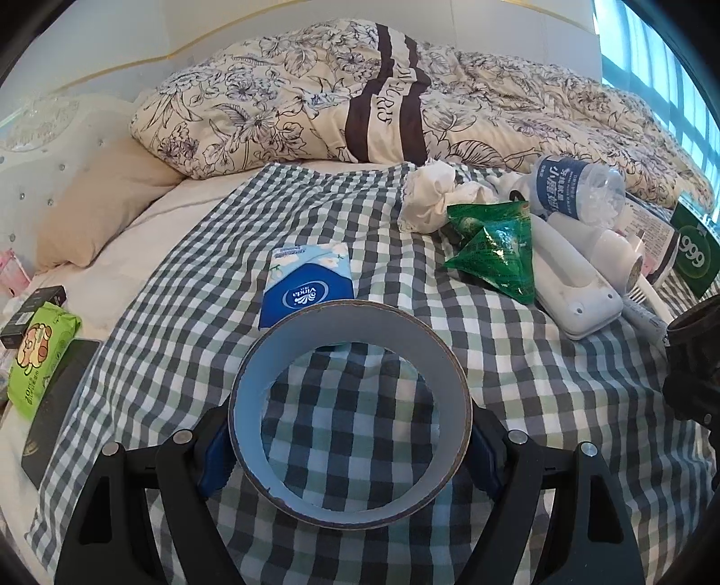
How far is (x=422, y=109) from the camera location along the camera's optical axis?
1.169 ft

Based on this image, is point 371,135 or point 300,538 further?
point 371,135

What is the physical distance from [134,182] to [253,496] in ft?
2.037

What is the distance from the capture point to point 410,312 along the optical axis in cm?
15.7

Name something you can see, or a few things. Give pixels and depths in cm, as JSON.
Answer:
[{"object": "checked cloth", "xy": [216, 314], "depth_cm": 17.4}, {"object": "blue tissue pack", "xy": [306, 287], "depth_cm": 15.4}, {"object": "wide tape roll", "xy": [350, 405], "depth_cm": 12.1}]

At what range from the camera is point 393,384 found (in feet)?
0.417

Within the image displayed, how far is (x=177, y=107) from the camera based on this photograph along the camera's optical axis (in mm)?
394

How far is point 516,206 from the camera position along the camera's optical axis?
0.575 feet

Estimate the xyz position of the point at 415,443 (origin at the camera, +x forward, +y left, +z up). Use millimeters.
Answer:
(109, -29, -59)

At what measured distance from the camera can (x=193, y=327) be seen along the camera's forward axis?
16.4 centimetres

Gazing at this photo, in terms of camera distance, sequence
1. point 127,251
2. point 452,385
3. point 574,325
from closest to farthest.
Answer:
1. point 452,385
2. point 574,325
3. point 127,251

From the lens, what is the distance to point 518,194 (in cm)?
21.4

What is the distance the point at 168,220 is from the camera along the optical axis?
34.0 centimetres

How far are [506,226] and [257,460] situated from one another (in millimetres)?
200

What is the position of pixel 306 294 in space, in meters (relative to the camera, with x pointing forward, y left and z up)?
(0.150, 0.024, 0.007)

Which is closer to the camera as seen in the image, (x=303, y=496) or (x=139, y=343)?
(x=303, y=496)

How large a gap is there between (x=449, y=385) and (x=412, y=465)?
42 millimetres

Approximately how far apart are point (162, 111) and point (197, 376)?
0.631 metres
